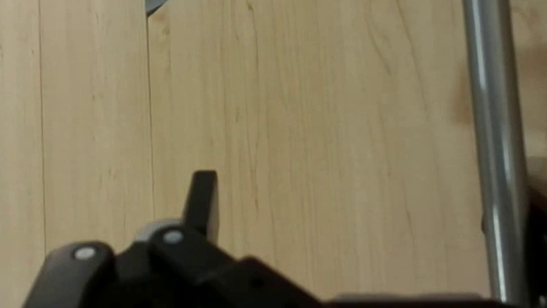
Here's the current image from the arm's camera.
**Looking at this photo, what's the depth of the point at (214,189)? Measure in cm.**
13.9

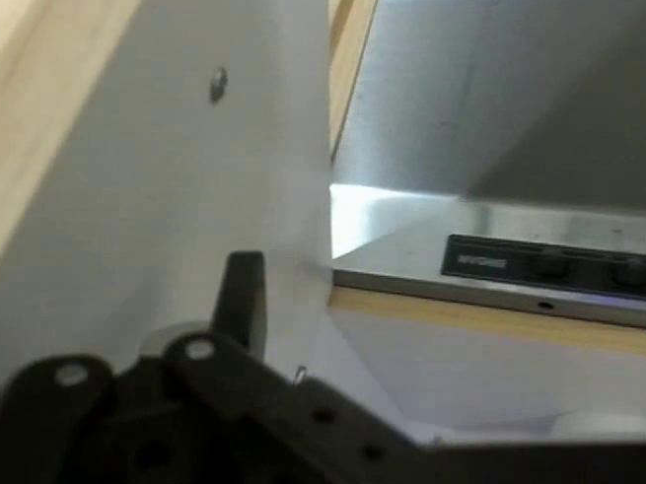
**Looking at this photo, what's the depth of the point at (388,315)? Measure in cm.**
46.3

